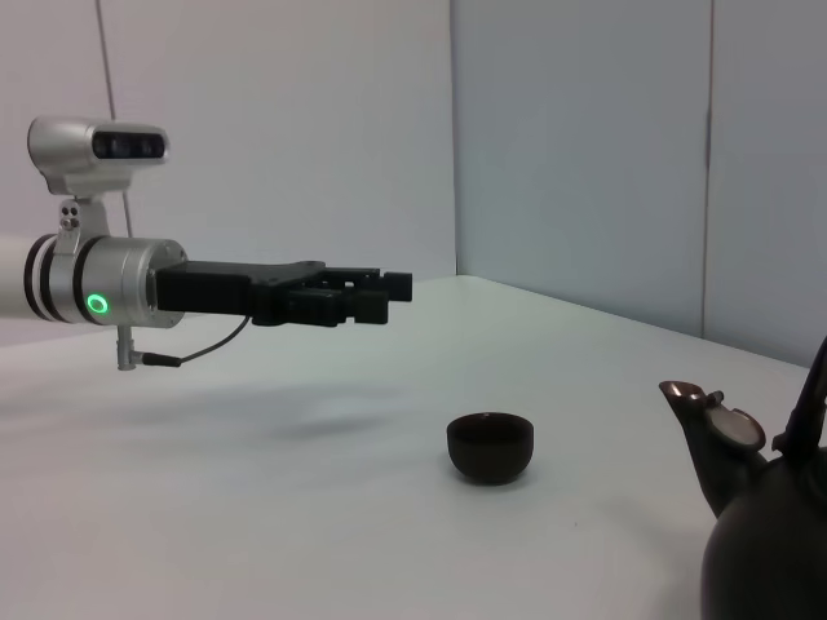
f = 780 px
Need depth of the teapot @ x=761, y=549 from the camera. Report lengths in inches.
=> Approximately 10.2 in.
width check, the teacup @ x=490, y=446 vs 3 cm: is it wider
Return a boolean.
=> True
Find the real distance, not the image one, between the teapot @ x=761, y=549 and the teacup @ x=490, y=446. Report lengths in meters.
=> Approximately 0.191 m.
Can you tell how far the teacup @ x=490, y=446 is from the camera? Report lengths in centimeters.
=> Approximately 43.6 cm.
